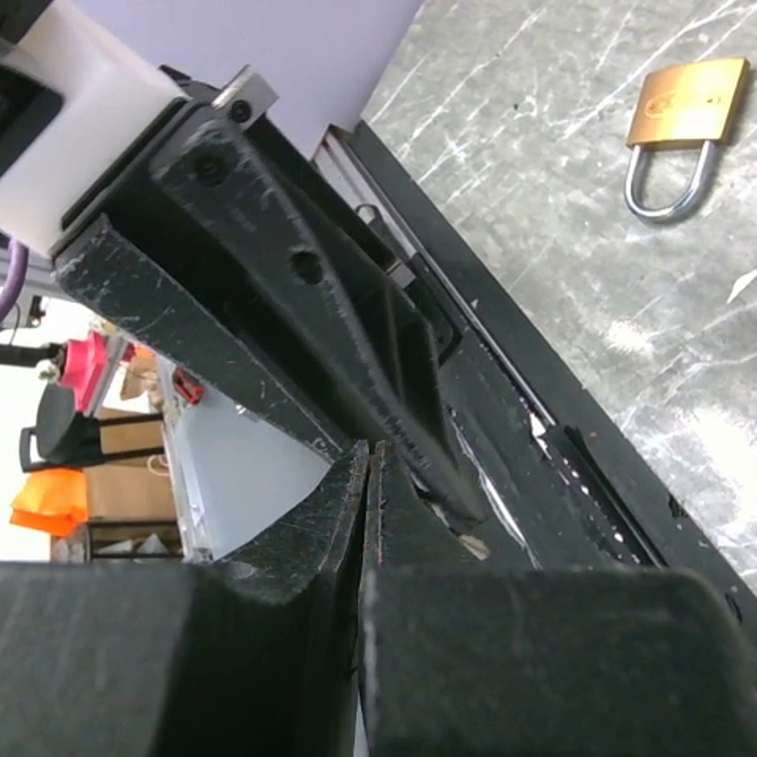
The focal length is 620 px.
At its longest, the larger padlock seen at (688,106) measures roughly 101 millimeters.
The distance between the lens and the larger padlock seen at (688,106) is 392 millimeters.
